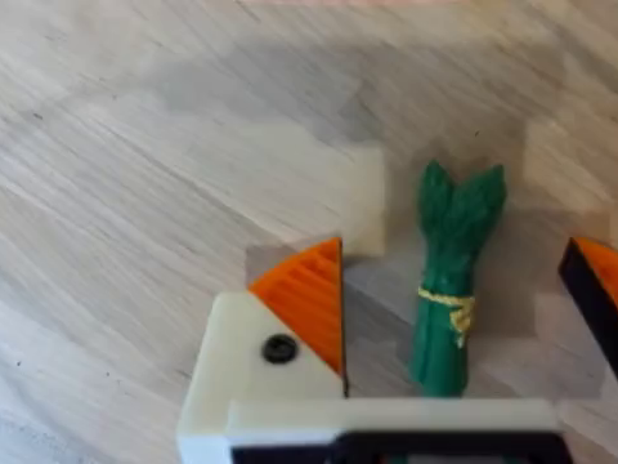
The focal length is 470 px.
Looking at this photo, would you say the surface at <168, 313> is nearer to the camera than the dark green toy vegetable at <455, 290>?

No

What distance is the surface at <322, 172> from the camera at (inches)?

Roughly 7.8 inches

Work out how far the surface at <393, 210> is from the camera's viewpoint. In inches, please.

Roughly 7.8 inches

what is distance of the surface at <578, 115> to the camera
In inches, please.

Roughly 7.4 inches

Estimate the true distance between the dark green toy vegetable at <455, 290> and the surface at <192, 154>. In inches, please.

Roughly 4.8 inches

